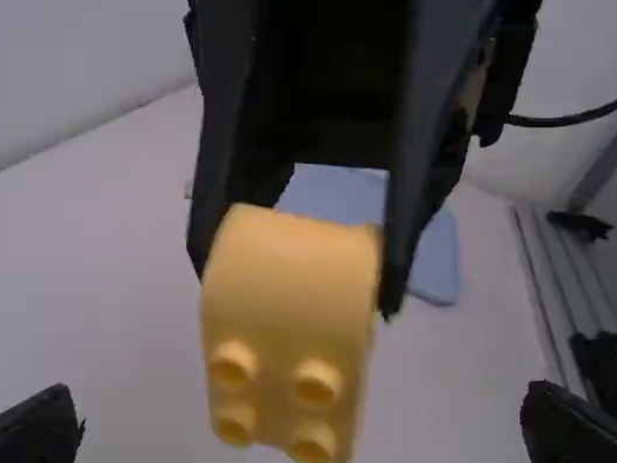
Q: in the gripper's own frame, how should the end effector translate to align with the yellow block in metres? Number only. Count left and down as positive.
(0.002, -0.028)

